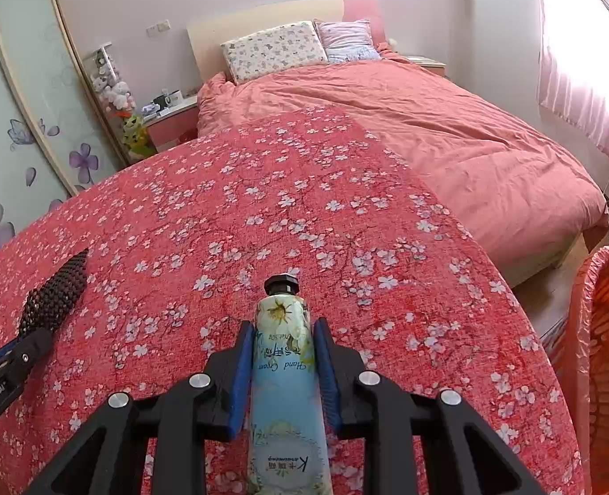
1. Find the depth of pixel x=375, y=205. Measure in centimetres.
It's 18.4 cm away.
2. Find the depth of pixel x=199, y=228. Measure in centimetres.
It's 19.3 cm away.
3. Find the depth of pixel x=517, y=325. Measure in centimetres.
It's 11.1 cm away.
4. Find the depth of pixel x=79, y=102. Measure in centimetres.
It's 123.5 cm away.
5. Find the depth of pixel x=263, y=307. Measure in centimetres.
It's 11.6 cm away.
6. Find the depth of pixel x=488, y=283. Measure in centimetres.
It's 13.2 cm away.
